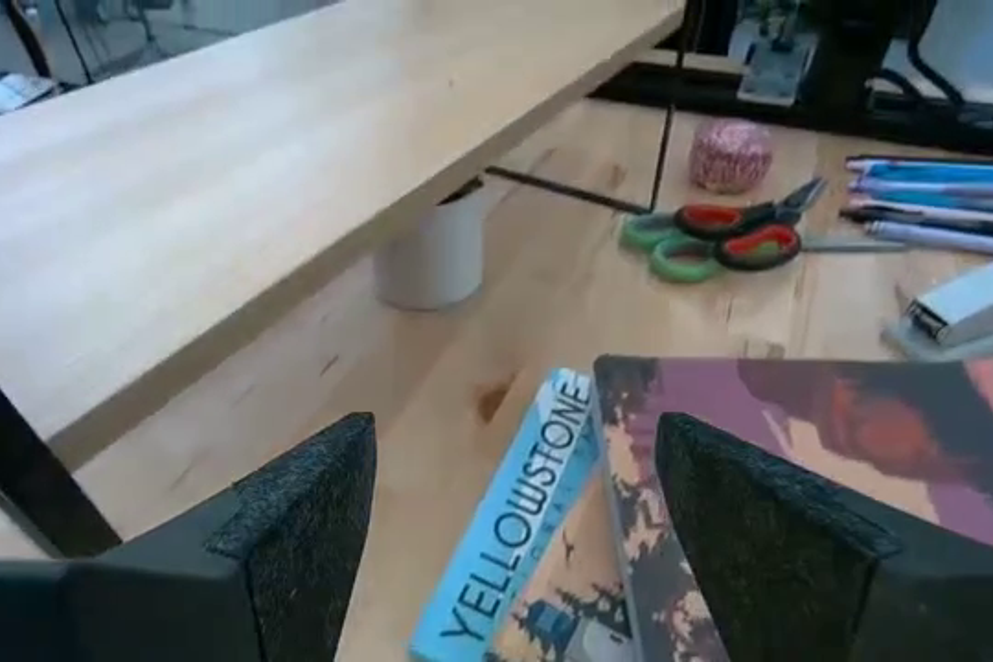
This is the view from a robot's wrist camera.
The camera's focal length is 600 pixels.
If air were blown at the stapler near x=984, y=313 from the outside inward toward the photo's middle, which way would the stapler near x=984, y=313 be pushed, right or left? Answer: left
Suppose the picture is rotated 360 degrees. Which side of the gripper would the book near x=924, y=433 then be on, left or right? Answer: right
